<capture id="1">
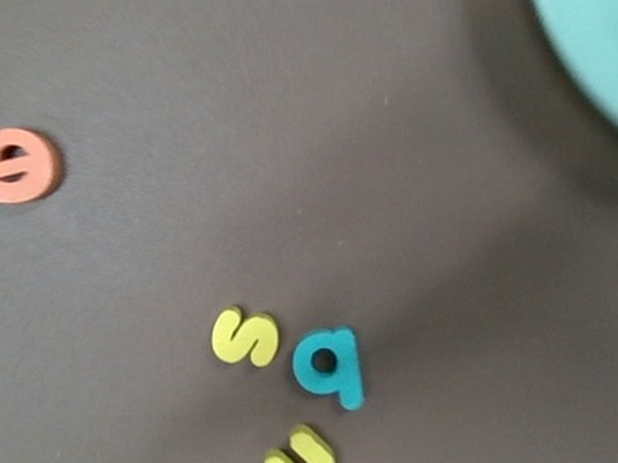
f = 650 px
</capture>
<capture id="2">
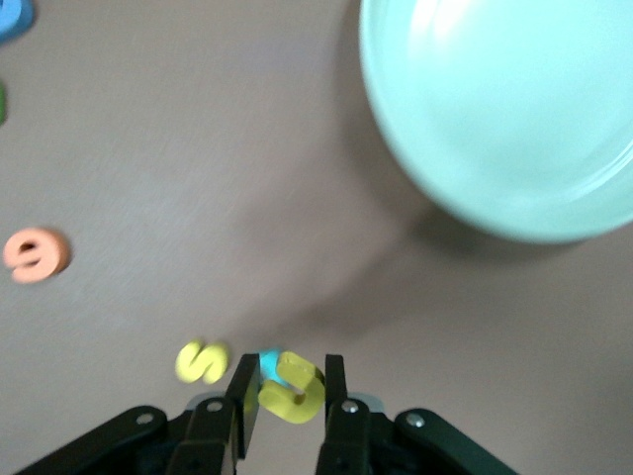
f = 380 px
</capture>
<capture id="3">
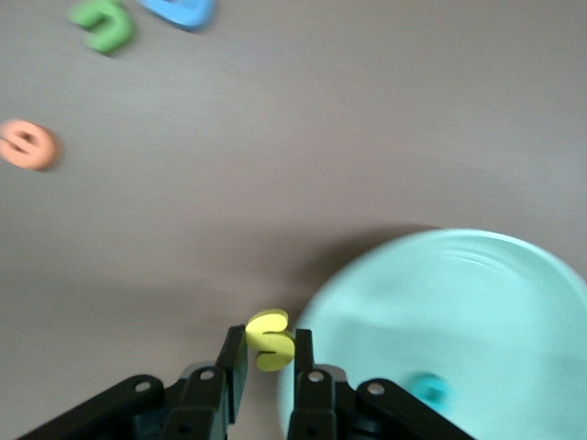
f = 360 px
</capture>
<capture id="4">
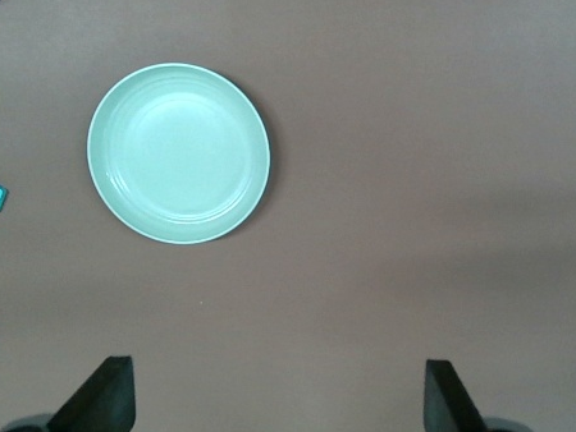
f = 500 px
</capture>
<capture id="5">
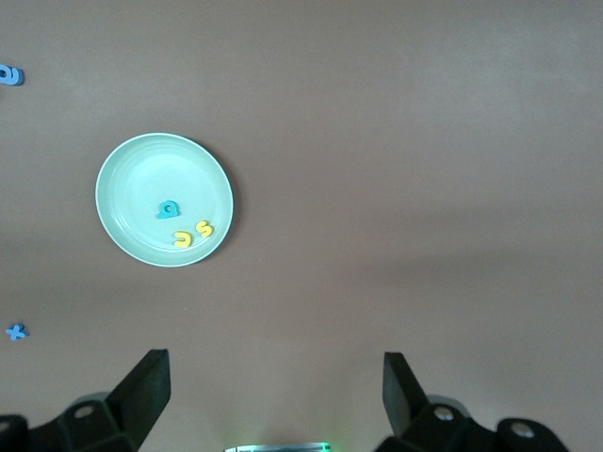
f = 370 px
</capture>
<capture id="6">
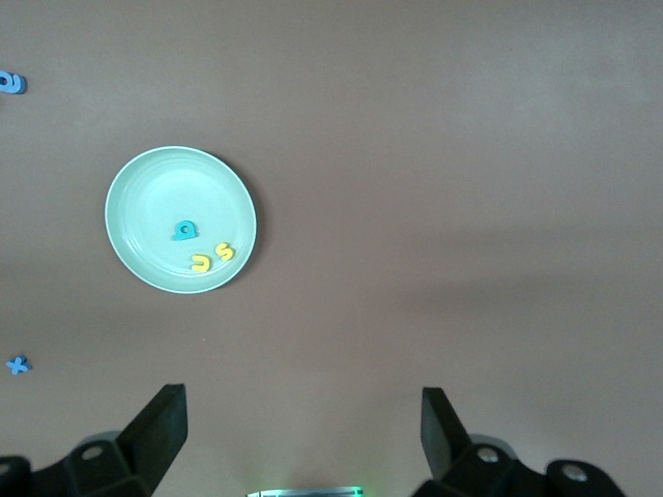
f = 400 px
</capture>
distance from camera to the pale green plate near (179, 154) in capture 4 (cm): 56
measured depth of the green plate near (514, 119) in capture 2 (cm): 21
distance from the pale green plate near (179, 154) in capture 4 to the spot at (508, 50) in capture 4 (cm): 38
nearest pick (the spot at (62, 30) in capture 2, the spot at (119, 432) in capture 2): spot at (119, 432) in capture 2
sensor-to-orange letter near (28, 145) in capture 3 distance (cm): 20
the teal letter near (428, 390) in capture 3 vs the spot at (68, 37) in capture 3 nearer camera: spot at (68, 37) in capture 3
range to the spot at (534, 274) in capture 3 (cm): 21
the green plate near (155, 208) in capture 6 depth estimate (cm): 54
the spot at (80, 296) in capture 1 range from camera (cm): 24
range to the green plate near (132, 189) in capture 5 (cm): 54
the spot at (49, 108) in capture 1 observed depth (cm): 24
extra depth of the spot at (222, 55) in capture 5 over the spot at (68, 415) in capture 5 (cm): 40
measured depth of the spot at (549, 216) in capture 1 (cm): 25
